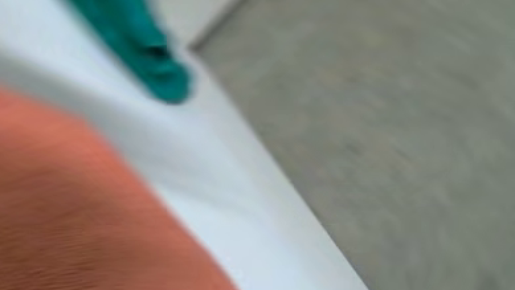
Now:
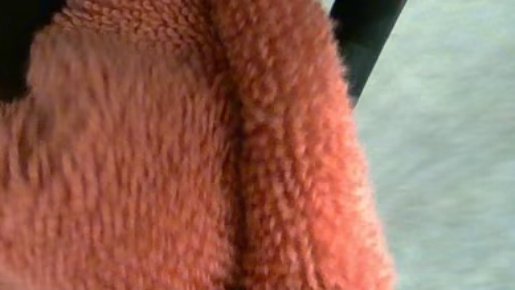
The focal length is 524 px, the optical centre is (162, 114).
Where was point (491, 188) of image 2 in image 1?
out of view
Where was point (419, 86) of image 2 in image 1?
out of view
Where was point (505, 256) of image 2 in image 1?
out of view
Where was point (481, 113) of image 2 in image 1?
out of view
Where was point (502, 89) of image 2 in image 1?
out of view
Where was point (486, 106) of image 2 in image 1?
out of view
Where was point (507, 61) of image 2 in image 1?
out of view
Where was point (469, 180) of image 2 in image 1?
out of view
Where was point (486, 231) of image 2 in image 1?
out of view
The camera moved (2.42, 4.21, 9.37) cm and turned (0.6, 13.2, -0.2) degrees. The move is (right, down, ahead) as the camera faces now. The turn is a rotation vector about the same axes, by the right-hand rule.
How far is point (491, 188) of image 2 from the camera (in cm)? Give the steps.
In image 1: out of view, so can't triangulate
Depth ~ 50.3 cm
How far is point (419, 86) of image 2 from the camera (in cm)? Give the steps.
In image 1: out of view, so can't triangulate
Depth ~ 56.5 cm
